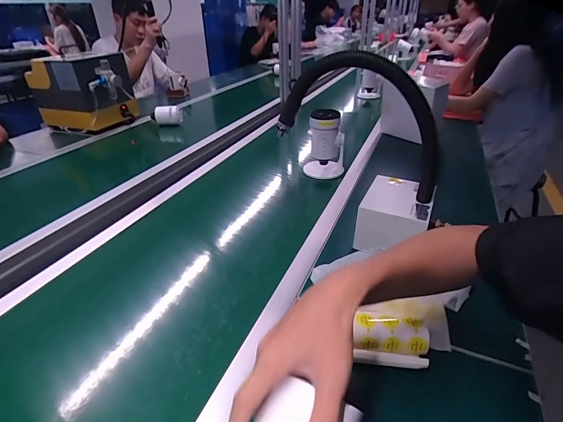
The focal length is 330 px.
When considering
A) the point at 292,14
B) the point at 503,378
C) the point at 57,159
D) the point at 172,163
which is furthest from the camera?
the point at 292,14

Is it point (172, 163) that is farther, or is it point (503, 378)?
point (172, 163)

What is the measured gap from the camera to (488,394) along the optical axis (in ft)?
1.415

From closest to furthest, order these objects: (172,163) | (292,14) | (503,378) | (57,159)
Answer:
(503,378) → (172,163) → (57,159) → (292,14)

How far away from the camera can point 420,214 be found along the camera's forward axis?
1.986 feet

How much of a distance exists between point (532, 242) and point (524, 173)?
139.3 cm

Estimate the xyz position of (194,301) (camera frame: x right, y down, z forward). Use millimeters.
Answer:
(-154, 160, 580)

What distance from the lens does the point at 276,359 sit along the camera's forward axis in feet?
0.903

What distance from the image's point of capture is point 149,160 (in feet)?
5.270

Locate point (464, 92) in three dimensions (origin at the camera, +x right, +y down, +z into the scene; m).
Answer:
(0.795, -0.518, 1.453)

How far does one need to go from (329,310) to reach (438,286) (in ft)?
0.504

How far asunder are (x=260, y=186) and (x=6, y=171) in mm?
1260

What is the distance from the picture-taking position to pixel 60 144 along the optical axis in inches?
56.60

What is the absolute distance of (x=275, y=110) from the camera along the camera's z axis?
173.6 centimetres

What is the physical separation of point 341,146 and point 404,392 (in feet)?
2.273

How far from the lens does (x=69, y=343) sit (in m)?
1.217

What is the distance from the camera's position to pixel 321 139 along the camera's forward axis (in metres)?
0.937

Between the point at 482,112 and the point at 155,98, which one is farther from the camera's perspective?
the point at 155,98

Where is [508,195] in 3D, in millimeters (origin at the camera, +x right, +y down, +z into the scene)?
(1008, -69, 1487)

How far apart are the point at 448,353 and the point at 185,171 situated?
1002 millimetres

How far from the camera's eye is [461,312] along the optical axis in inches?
21.32

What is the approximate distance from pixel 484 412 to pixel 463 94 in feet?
4.626

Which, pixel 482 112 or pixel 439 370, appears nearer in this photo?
pixel 439 370
